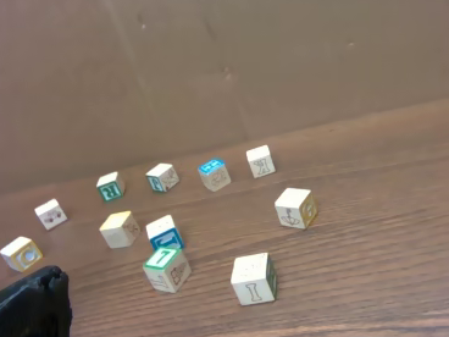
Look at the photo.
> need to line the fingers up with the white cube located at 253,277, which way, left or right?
left
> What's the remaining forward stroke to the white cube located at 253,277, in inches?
7
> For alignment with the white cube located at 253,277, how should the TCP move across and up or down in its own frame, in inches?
left by 1 / down by 6
